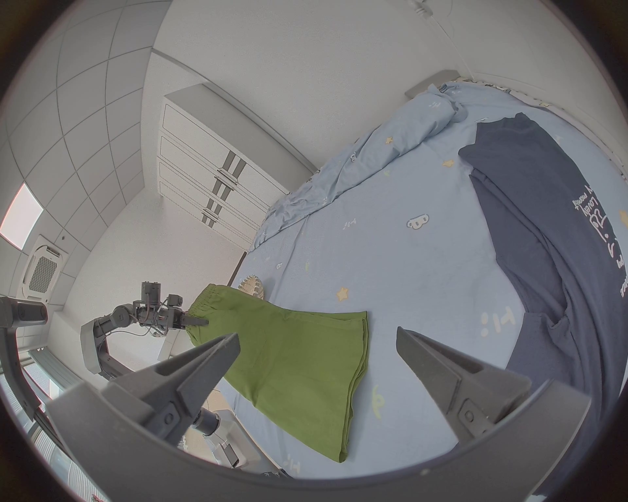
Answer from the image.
From the lens, the surface at 324,222 is about 68 cm away.
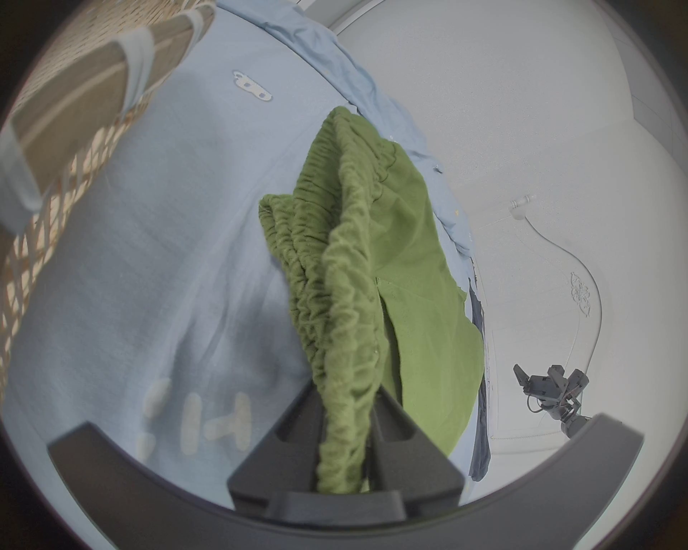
From the lens, the surface at 497,162 is about 114 cm away.
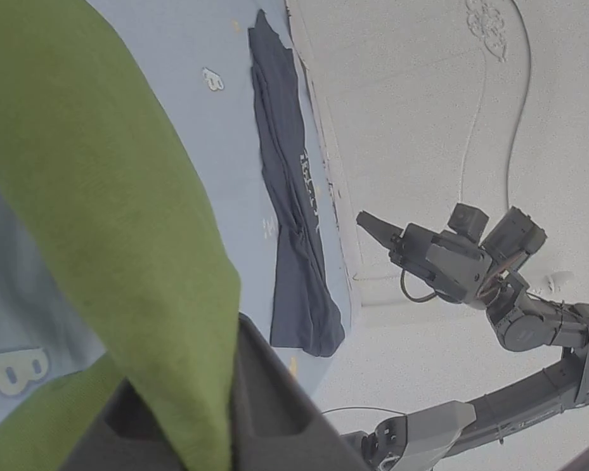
From the lens, the surface at 399,148 is about 89 cm away.
